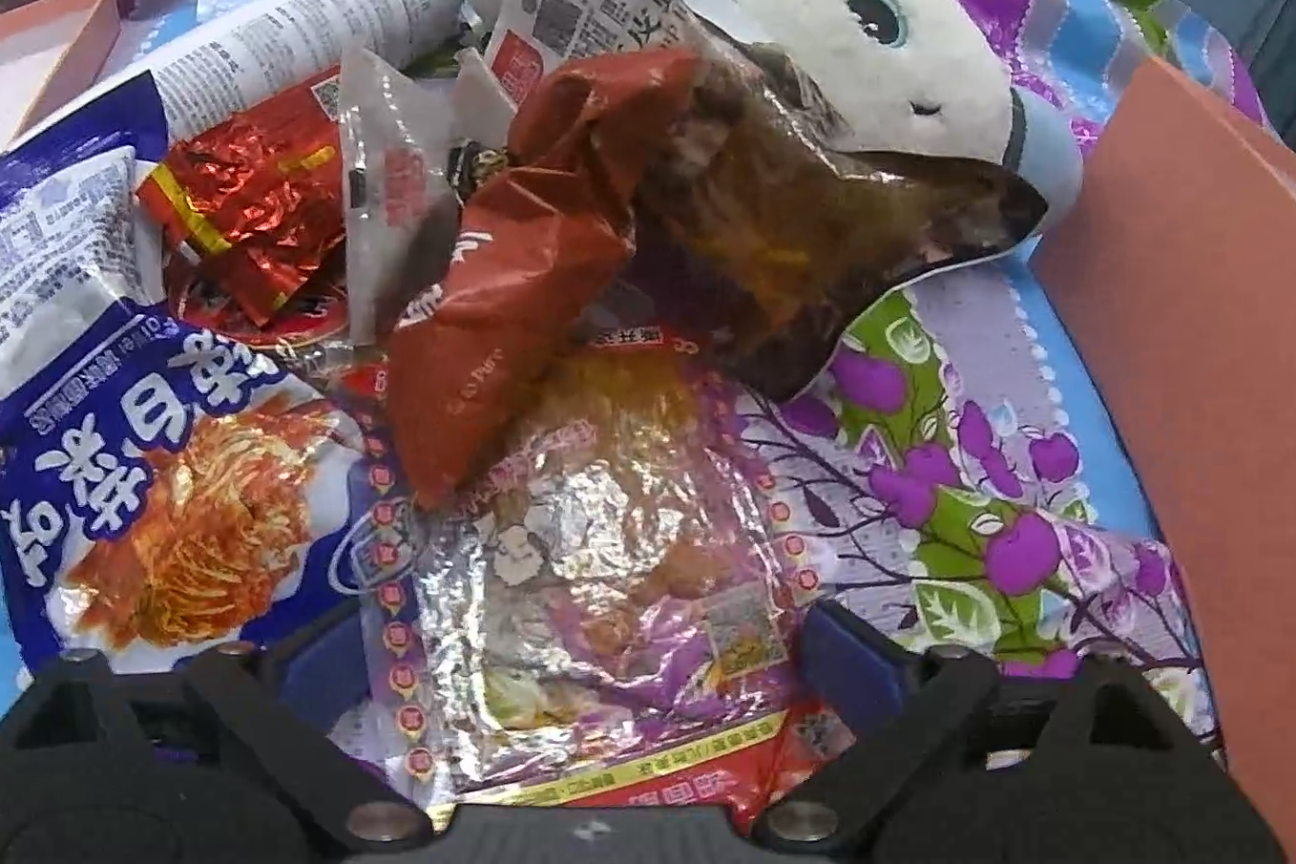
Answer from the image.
If this photo were flipped upside down, would the blue snack packet near 184,500 appear below the red foil snack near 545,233? Answer: No.
To slide the blue snack packet near 184,500 away from the red foil snack, which way should I push it, left or right, from the camera's view? Answer: Left.
If a text caption were centered exactly between the red foil snack and the blue snack packet near 184,500, on which side of the caption would the blue snack packet near 184,500 be: right or left? Answer: Left.
